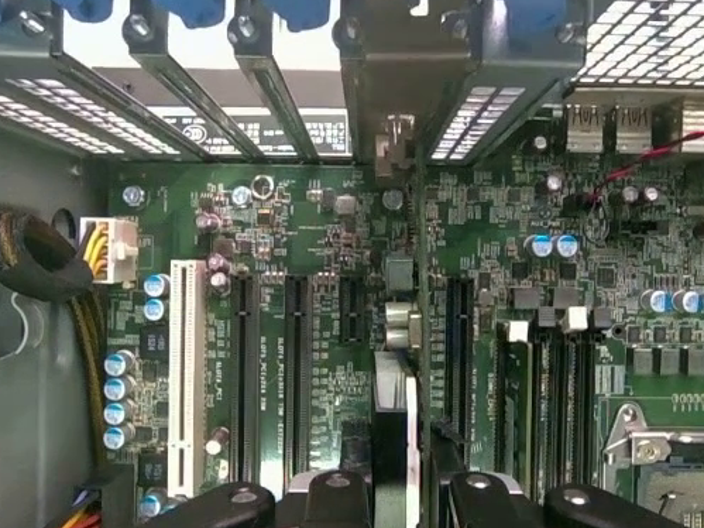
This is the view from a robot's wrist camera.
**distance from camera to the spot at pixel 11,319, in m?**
0.174 meters.

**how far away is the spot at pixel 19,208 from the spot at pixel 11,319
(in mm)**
35 millimeters.

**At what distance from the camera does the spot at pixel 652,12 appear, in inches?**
4.9 inches.

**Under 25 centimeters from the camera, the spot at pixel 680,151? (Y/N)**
Y.

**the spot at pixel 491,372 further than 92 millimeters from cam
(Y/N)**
Y.

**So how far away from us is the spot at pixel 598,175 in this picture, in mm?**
210 millimeters.

